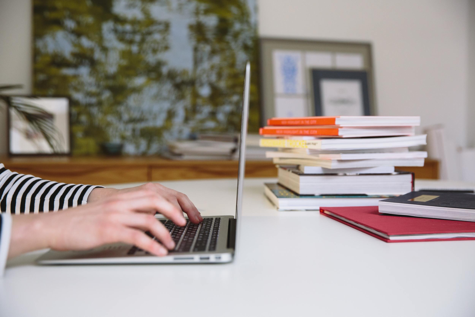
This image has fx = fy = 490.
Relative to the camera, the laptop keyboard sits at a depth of 23.9 inches.
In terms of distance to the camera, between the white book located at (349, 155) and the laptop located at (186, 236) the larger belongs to the white book.
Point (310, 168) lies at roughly 32.1 inches from the camera.
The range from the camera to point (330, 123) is 30.7 inches.
